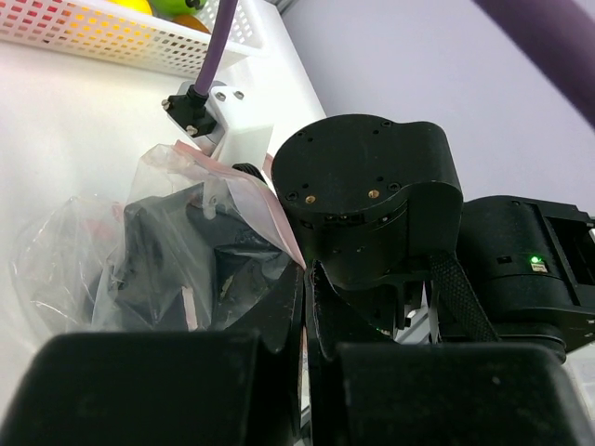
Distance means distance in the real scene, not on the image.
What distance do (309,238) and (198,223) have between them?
7.7 centimetres

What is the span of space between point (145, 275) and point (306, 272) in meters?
0.120

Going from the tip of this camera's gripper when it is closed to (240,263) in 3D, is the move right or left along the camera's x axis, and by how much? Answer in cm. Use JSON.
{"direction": "left", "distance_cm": 3.3}

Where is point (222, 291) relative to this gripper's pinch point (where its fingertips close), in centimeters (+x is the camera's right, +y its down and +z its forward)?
(-4.4, 1.7, 4.6)

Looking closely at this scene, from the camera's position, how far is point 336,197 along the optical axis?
0.125 m

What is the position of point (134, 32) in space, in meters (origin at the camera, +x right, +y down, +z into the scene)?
(-0.165, -0.187, 0.353)

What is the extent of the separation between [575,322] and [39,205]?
374 millimetres

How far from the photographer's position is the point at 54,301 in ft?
0.926

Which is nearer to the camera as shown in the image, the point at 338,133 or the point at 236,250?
the point at 338,133

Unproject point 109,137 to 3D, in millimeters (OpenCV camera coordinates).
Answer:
(-200, -89, 372)

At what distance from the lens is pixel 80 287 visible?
0.297 meters

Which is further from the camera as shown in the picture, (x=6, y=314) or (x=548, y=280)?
(x=6, y=314)

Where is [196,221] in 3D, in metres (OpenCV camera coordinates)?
(-0.055, -0.001, 0.189)

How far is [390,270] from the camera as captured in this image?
0.157 m

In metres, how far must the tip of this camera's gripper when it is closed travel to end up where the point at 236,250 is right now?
0.050

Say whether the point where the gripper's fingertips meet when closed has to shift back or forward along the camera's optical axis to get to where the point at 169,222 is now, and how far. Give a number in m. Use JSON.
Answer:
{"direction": "forward", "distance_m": 0.041}

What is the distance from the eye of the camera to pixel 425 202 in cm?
12.8

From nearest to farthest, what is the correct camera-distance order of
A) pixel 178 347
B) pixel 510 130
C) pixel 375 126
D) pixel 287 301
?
pixel 178 347, pixel 287 301, pixel 375 126, pixel 510 130

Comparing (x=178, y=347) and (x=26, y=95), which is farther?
(x=26, y=95)

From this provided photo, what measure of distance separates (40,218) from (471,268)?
0.325 metres

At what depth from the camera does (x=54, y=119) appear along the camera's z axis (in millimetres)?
340

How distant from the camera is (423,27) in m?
0.634

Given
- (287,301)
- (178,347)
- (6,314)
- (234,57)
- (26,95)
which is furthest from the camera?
(234,57)

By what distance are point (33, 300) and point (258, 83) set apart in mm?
469

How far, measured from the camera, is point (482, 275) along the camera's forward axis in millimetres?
170

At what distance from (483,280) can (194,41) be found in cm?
37.5

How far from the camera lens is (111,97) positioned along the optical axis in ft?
1.294
